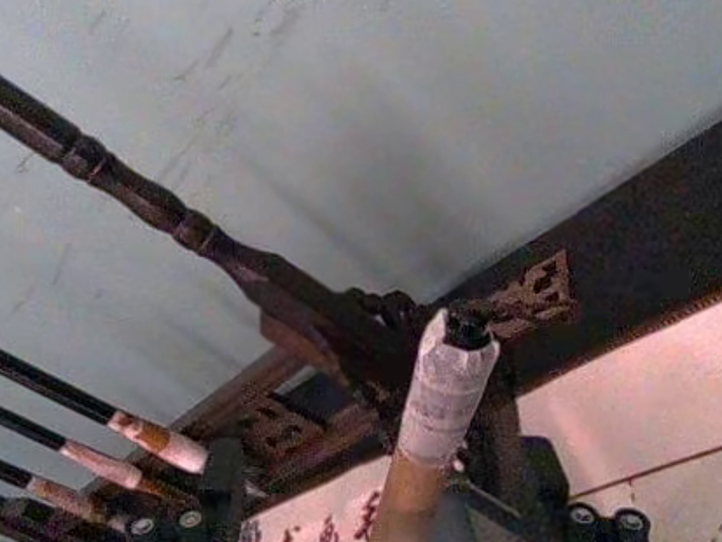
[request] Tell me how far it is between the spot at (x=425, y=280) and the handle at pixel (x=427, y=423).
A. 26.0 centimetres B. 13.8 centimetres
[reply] A
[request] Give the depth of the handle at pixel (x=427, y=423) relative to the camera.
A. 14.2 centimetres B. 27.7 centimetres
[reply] A
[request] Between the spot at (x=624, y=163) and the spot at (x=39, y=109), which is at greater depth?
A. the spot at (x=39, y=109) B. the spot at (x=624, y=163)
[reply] B
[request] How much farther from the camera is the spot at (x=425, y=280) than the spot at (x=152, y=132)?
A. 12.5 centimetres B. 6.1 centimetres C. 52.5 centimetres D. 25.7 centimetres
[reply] B
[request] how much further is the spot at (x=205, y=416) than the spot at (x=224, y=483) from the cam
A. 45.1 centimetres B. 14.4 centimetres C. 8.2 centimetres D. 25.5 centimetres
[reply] B
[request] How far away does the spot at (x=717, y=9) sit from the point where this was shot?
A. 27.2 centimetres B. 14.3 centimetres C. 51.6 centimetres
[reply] A
